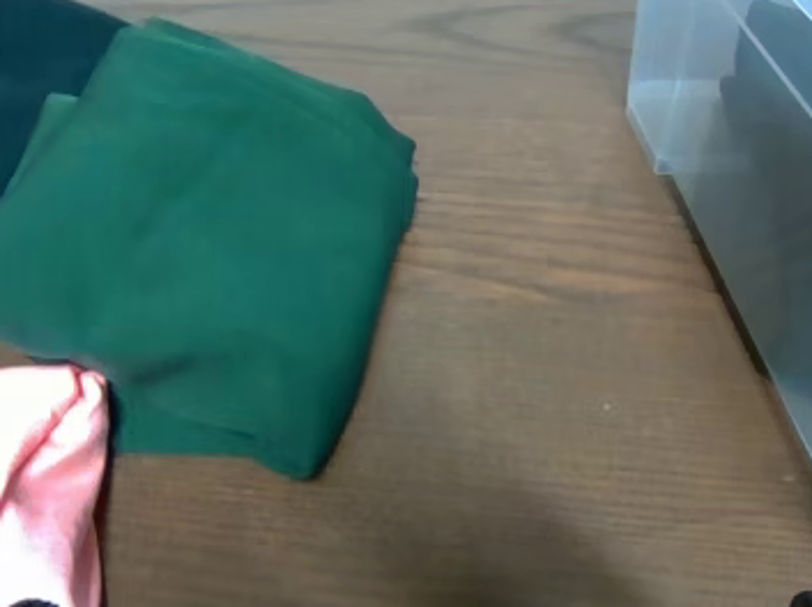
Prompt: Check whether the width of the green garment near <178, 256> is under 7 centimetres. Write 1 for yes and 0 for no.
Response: 0

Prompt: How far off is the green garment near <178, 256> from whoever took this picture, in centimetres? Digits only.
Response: 23.8

